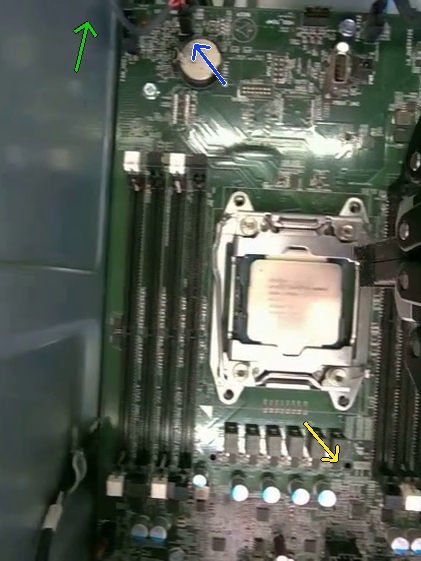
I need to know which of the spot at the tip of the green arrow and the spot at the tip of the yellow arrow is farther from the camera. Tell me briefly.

The spot at the tip of the yellow arrow.

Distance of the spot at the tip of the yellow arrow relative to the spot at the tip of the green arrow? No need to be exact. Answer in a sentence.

I'd say 22cm.

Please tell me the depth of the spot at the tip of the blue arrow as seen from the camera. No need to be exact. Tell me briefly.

Estimated at 19cm.

